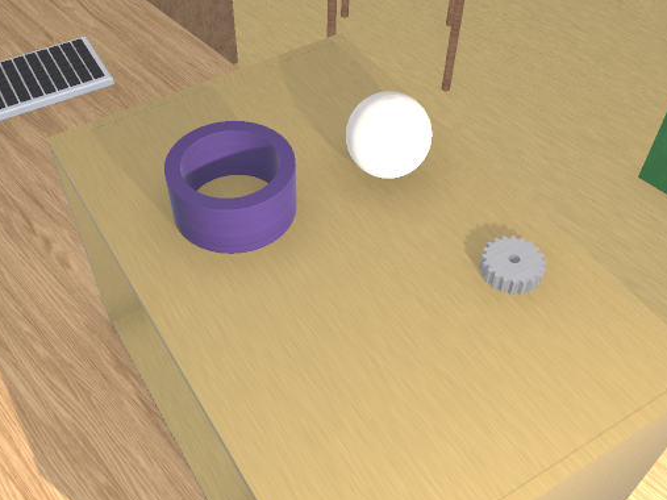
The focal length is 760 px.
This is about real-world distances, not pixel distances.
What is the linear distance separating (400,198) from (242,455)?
0.838 ft

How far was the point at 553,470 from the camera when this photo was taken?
1.545 feet

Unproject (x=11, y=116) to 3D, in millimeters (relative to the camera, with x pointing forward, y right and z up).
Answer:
(1109, -475, 197)

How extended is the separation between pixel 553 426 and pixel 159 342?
1.596 feet

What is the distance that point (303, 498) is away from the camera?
1.495 ft

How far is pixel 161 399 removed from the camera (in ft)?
2.61

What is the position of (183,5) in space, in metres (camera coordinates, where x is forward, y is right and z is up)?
(2.289, -0.452, 0.735)

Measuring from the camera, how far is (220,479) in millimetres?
739

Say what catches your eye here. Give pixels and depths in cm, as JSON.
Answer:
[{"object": "ball", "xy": [388, 134], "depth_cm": 58.9}, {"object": "gear", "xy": [512, 265], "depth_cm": 56.2}]

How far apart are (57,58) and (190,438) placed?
704 mm

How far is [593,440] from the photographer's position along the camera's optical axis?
0.48 m

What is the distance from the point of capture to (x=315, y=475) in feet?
1.53

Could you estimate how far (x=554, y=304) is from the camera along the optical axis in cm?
55.6

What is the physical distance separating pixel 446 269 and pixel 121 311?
435 mm

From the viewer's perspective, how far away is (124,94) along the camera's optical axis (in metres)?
1.15
